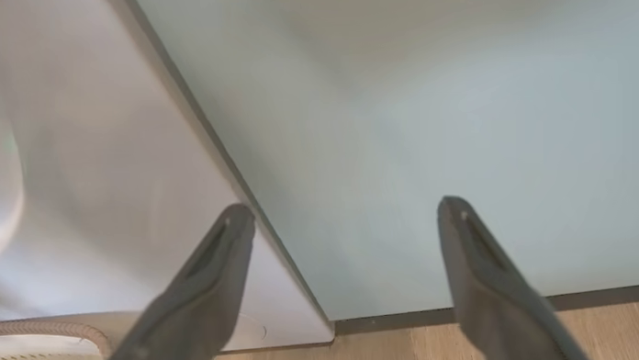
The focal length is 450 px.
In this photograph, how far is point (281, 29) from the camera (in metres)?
0.20

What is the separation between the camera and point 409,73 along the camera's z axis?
0.21 meters

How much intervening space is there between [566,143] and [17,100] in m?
0.29

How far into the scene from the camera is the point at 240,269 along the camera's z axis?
9.3 centimetres

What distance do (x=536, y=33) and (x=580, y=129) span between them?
0.07 metres

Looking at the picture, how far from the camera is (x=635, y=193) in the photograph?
27.4 cm

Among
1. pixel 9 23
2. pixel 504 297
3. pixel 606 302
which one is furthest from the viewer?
pixel 606 302

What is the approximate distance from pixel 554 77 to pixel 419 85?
2.61 inches

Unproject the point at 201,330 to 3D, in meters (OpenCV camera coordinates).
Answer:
(-0.021, 0.026, 0.081)

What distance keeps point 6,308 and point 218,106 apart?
343 mm

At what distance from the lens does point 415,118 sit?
0.23 m

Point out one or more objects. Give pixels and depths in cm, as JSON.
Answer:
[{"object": "pale green cabinet", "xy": [496, 57], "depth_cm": 20.2}, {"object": "white washing machine", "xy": [38, 103], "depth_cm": 23.1}]

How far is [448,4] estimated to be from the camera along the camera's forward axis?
0.600ft

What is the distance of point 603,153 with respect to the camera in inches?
9.76

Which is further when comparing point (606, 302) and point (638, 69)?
point (606, 302)

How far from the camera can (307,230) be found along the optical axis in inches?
12.21

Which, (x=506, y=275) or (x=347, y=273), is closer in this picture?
(x=506, y=275)

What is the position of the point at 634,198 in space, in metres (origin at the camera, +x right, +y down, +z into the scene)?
(0.204, 0.013, 0.278)
